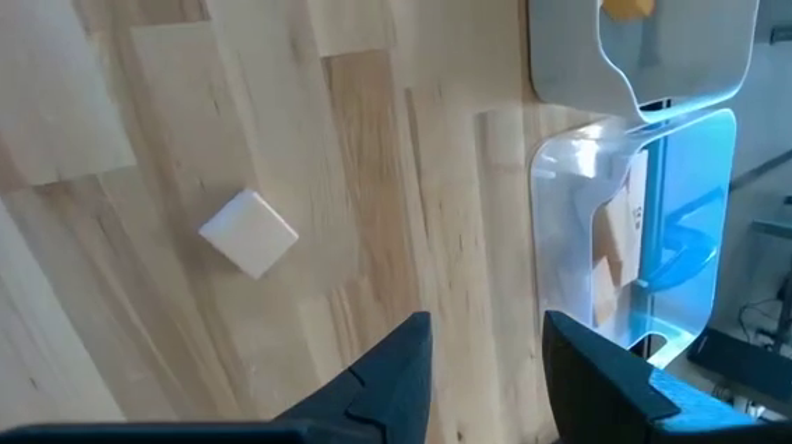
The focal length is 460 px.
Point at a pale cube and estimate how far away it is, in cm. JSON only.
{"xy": [249, 232], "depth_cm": 21.0}
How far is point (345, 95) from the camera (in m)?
0.23
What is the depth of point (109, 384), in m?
0.20
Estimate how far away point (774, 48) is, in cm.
250.8
